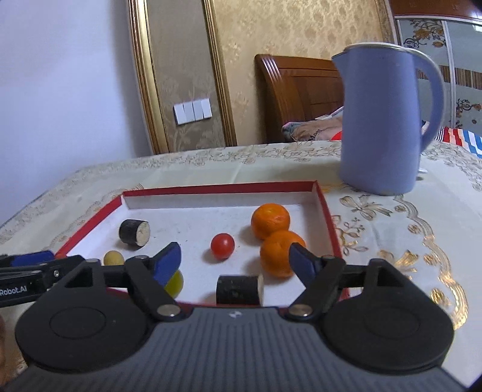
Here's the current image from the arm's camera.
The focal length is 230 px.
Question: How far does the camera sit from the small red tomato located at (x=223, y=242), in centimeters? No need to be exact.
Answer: The small red tomato located at (x=223, y=242) sits about 22 centimeters away.

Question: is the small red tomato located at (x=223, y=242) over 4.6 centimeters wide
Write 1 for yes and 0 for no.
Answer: 0

